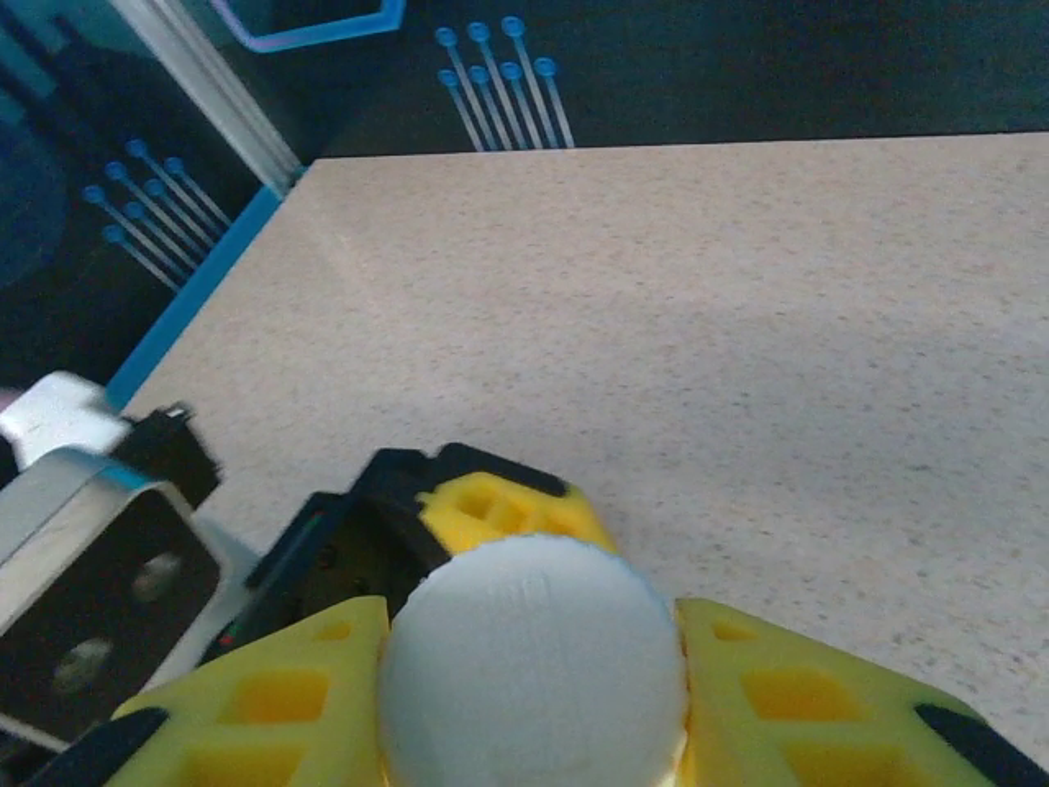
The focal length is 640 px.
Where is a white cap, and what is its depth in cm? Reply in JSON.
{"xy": [533, 648], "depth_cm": 8.0}
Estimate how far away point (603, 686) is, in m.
0.066
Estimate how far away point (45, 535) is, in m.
0.104
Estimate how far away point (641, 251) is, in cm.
52.6
